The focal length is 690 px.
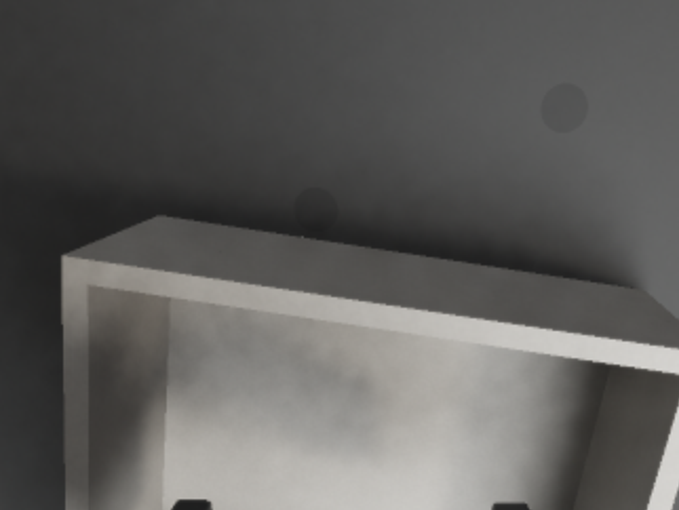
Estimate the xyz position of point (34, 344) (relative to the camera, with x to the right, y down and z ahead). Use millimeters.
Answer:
(-67, 21, 161)

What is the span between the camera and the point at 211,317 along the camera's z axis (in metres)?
0.15

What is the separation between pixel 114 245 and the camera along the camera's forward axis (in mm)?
122

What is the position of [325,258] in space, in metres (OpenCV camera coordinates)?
(-0.002, 0.001, 0.132)

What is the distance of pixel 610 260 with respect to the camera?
14.0cm

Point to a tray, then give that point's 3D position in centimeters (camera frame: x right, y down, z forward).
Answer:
(365, 458), at (0.6, 4.7, 15.3)

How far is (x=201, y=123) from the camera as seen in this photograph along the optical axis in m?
0.14

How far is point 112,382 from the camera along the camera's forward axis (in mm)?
126

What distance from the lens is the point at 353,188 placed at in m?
0.14

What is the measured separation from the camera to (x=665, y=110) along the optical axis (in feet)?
0.44

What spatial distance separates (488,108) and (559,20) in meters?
0.02

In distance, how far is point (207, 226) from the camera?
146 mm
